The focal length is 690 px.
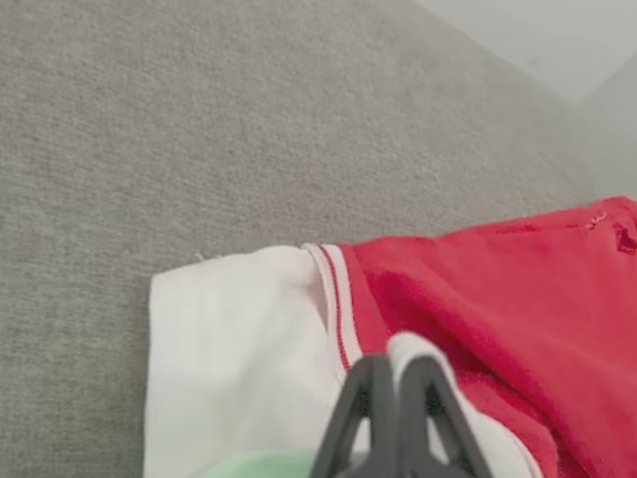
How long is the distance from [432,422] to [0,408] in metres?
0.110

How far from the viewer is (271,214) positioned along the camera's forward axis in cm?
22.8

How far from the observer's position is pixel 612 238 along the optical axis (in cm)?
34.1

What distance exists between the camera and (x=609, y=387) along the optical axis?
0.815 ft

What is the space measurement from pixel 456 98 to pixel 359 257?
0.159m

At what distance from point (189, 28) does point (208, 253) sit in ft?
0.318

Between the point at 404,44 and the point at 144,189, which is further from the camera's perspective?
the point at 404,44

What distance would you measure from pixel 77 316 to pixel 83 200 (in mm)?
35

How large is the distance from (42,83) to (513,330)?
16.8 centimetres

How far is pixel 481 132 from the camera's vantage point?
347 mm

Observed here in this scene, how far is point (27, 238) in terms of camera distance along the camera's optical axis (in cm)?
17.9

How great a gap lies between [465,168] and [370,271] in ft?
0.372

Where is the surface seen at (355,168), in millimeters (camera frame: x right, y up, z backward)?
(14, 27, -264)

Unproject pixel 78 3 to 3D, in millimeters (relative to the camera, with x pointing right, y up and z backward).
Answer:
(-77, 76, -235)

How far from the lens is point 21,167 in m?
0.189

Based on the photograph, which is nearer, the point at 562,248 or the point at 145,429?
the point at 145,429

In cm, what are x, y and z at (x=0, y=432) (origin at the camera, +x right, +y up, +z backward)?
(-6.8, -4.2, -15.3)

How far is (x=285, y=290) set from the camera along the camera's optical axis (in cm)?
18.6

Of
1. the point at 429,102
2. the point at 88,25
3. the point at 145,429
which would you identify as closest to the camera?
the point at 145,429

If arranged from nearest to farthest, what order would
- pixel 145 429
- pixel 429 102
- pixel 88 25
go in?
pixel 145 429, pixel 88 25, pixel 429 102

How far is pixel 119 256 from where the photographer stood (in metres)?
0.190

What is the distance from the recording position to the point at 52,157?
0.196m
